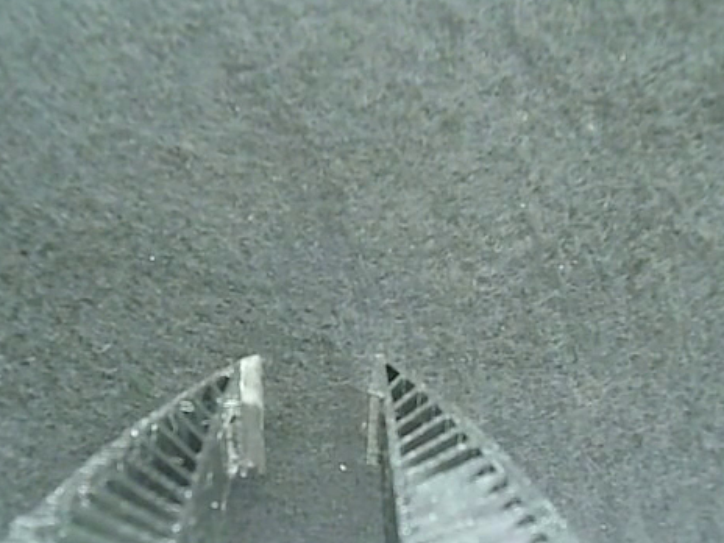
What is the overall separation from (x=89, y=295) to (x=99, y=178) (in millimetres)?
21

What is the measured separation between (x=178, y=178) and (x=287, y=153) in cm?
2.0

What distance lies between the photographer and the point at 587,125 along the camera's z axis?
13.4cm

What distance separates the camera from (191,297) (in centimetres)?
12.4

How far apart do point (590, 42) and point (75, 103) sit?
0.093 m

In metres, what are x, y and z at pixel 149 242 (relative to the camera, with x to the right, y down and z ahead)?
(-0.037, -0.005, 0.123)

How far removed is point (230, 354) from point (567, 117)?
0.246 ft

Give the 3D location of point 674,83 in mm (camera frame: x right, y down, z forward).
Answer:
(58, -35, 136)

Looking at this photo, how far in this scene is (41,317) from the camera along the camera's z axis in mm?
120

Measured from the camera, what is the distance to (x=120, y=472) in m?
0.095

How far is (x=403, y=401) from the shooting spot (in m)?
0.115

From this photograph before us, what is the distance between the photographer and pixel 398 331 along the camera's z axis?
12.9cm

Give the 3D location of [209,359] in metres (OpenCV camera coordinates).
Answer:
(-0.027, 0.016, 0.125)

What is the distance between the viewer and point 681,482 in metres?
0.136

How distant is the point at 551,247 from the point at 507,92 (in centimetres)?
2.9

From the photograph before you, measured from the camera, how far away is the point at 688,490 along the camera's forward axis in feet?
0.446

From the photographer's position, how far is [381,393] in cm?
12.2

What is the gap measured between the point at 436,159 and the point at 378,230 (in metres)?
0.016
